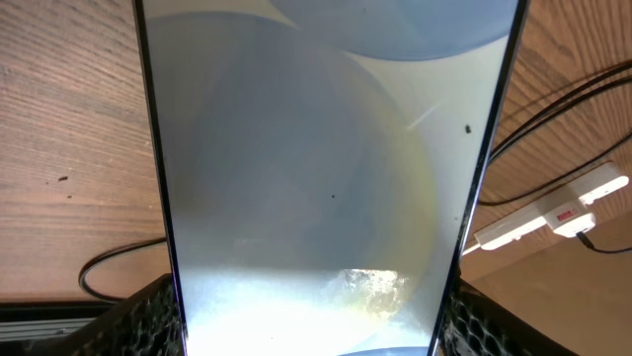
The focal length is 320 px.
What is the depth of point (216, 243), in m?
0.08
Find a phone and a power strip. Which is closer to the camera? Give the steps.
Phone: at (326, 99), depth ≈ 6.8 cm
Power strip: at (558, 209), depth ≈ 43.3 cm
Depths: 6.8 < 43.3
Closer to the camera: phone
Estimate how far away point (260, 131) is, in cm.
7.1
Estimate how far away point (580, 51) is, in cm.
22.9
